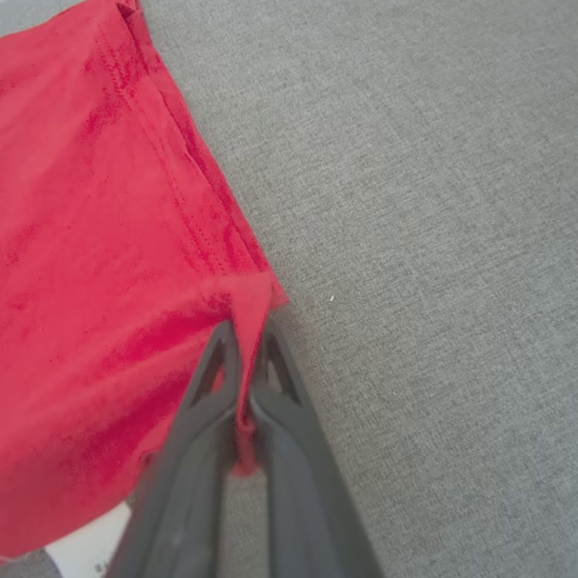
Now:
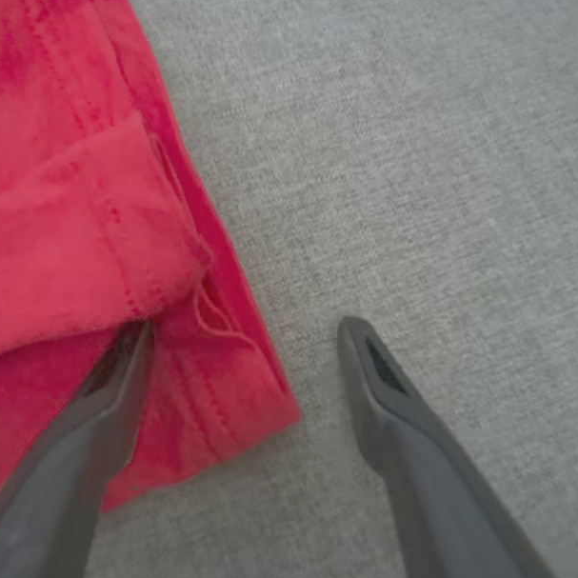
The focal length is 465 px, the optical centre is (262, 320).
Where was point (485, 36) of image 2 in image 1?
[372, 50]
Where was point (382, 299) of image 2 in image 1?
[303, 193]
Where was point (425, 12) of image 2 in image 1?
[335, 44]
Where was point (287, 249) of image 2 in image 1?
[250, 176]
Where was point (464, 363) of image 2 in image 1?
[349, 218]
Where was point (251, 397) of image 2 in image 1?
[232, 249]
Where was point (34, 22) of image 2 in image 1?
[120, 88]
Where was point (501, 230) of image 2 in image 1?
[374, 150]
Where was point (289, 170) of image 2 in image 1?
[252, 138]
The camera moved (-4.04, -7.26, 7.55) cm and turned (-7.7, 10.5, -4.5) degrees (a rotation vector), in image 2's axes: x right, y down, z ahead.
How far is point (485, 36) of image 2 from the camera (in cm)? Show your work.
In image 1: (372, 50)
Lens distortion: small
With the camera's turn undone = (372, 50) rotated by (7.7, -10.5, 4.5) degrees = (315, -24)
Shift in x = 315 - 485 = -170 px
Pixels from centre = 315 - 262 = 53 px
Depth = (focal length * move right - pixels from centre * move ahead) / shift = (465 * (-4.04) - 53 * 7.55) / (-170) = (-1878.6 - 400.15) / (-170) = -2278.75 / (-170) = 13.4 cm
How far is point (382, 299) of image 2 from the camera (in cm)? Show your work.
In image 1: (303, 193)
Lens distortion: small
With the camera's turn undone = (303, 193) rotated by (7.7, -10.5, 4.5) degrees = (230, 123)
Shift in y = 123 - 299 = -176 px
Pixels from centre = 123 - 320 = -197 px
Depth = (focal length * move down - pixels from centre * move ahead) / shift = (465 * (-7.26) - (-197) * 7.55) / (-176) = (-3375.9 - (-1487.35)) / (-176) = -1888.55 / (-176) = 10.7 cm
